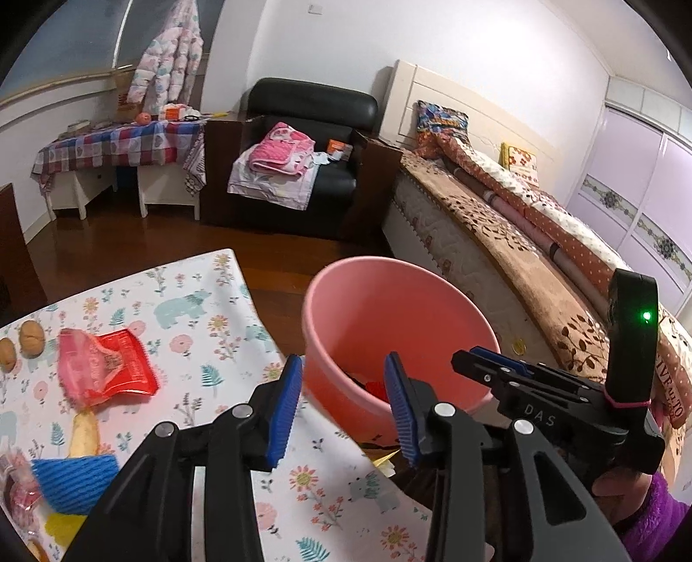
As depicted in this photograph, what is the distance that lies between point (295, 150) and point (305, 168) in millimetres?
123

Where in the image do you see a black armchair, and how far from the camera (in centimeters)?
(313, 141), 129.9 centimeters

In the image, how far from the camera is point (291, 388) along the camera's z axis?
9.6 centimetres

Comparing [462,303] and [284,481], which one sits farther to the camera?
[462,303]

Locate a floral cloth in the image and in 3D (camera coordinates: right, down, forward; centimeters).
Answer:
[208, 311], at (-14.2, 3.0, 25.1)

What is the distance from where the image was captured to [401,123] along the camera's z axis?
59.41 inches

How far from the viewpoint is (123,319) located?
206 mm

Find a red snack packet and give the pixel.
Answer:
(110,369)

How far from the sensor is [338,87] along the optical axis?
54.93 inches

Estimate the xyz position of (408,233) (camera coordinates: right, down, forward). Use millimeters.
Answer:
(258, -199, 1082)

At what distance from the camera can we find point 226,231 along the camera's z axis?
1.23 metres

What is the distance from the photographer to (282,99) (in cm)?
129.0

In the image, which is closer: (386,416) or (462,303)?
(386,416)

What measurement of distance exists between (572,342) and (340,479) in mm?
485

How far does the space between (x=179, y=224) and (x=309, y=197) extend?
0.70 m

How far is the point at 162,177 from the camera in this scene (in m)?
1.06

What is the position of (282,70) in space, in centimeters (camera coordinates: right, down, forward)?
(-40.4, -136.3, 130.8)

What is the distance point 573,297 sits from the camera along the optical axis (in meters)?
0.49

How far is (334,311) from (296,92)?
5.020 ft

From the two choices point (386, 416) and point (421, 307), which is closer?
point (386, 416)
